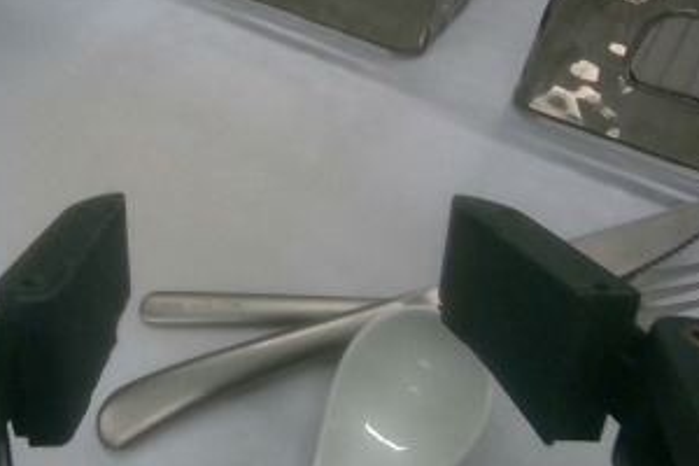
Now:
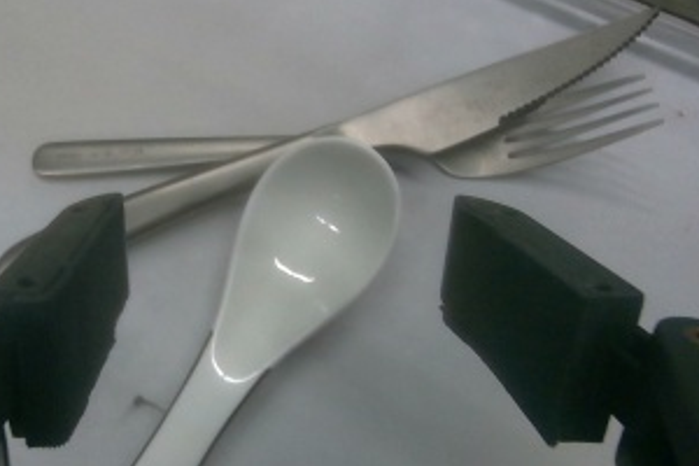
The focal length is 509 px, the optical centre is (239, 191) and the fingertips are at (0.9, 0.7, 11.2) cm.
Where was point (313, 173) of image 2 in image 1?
[405, 337]
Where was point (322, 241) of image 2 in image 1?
[413, 408]
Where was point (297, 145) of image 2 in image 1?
[387, 309]
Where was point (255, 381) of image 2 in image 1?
out of view
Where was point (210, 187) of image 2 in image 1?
[304, 343]
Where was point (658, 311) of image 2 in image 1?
out of view
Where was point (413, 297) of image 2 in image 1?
out of view
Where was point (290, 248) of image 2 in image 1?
[380, 414]
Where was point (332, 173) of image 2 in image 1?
[422, 340]
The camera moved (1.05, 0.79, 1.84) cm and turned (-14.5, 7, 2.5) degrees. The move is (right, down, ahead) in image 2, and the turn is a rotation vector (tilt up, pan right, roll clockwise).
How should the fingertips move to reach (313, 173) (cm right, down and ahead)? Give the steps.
In image 1: (405, 337)
Lens distortion: small, but the point shifts too little to triangulate reliably
Depth ≈ 15.0 cm
Right of the camera = (x - centre x) * depth / focal length = (313 - 239) * 15.0 / 509 = 2.2 cm
Down from the camera = (y - centre y) * depth / focal length = (173 - 191) * 15.0 / 509 = -0.5 cm
Offset = (right, down, depth) - fingertips = (2.2, -0.5, 15.0) - (0.9, 0.7, 11.2) = (1.3, -1.2, 3.8) cm
Would the fingertips close on that exact spot? no
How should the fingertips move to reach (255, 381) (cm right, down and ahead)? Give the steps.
In image 1: out of view, so can't triangulate
Depth ≈ 14.1 cm
Right of the camera = (x - centre x) * depth / focal length = (255 - 239) * 14.1 / 509 = 0.4 cm
Down from the camera = (y - centre y) * depth / focal length = (381 - 191) * 14.1 / 509 = 5.3 cm
Offset = (right, down, depth) - fingertips = (0.4, 5.3, 14.1) - (0.9, 0.7, 11.2) = (-0.5, 4.6, 2.9) cm
Would the fingertips close on that exact spot? no
